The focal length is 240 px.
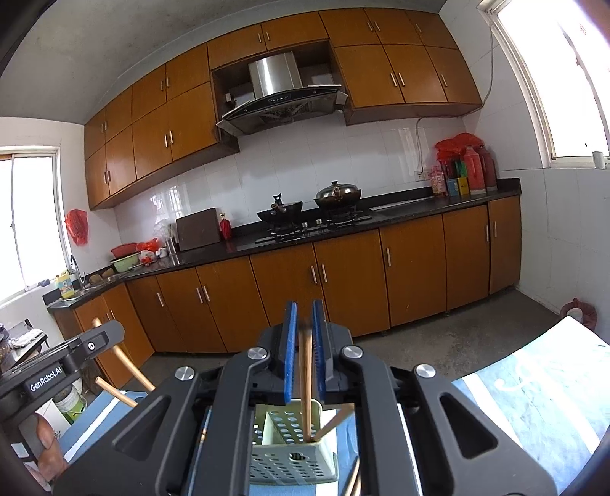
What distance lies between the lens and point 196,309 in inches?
58.20

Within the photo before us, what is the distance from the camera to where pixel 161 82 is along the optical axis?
1324 mm

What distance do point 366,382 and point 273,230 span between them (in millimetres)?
1575

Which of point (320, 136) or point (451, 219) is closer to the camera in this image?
point (451, 219)

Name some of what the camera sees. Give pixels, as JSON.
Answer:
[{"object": "chopstick", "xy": [305, 382]}, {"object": "caddy", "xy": [290, 454]}]

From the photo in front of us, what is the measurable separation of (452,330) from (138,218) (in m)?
2.928

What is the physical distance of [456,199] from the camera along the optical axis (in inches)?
53.49

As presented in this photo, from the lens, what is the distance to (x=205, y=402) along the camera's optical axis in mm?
62

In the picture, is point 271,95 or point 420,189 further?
point 420,189

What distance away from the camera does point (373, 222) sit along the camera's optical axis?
1283mm

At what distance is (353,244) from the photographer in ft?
4.309

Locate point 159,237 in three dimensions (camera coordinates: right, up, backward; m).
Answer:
(-1.389, 0.098, -1.941)

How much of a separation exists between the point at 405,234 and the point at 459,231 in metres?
0.385

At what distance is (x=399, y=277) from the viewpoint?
4.388ft

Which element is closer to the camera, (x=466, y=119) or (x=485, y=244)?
(x=485, y=244)

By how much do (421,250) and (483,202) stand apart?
22.56 inches

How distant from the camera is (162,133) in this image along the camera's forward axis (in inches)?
56.16

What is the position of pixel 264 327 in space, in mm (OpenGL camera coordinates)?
(-267, -523, -1471)
